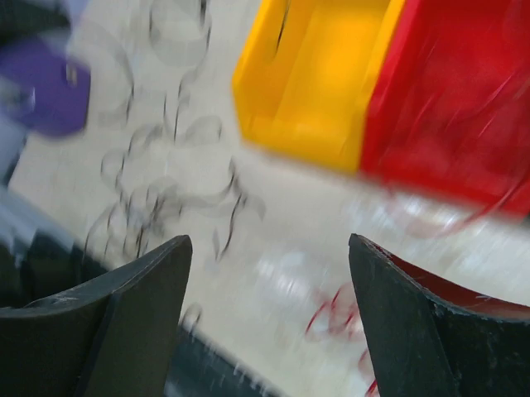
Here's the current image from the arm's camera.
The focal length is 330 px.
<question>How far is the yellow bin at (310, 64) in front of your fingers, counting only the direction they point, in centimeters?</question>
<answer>25.6 centimeters</answer>
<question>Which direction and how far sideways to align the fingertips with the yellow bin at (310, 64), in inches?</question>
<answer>1.7 inches right</answer>
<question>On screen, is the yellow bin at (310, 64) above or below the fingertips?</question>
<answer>above</answer>
